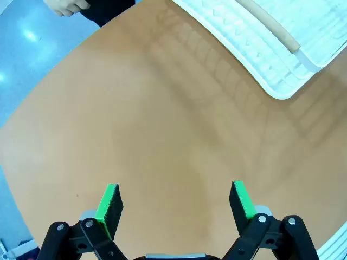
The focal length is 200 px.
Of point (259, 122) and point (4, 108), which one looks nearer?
point (259, 122)

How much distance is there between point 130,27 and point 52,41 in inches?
53.61

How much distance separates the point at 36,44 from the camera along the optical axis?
1.258 m

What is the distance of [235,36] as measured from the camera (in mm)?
304

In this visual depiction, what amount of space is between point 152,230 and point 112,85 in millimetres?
250

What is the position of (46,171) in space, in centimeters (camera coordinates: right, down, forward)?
(-24.8, 7.4, 32.4)

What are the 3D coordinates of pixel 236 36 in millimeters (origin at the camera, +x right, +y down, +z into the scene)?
(111, -170, 304)

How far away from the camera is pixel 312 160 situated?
268 mm

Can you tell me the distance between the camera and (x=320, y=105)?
0.275m

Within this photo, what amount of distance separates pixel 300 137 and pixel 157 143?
23.4 cm

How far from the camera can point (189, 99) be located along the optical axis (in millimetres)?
304

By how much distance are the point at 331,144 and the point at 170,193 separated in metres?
0.290

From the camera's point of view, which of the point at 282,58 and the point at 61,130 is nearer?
the point at 282,58

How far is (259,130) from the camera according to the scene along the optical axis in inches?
11.24

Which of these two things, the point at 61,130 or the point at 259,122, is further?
the point at 61,130

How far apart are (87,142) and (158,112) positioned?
13.4cm

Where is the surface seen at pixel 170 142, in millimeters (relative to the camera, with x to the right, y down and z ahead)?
(-5, 14, 300)

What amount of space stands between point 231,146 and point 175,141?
0.086m

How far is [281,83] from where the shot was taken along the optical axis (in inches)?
11.26

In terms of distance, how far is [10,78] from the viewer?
4.143 ft

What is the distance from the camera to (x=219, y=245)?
273 mm
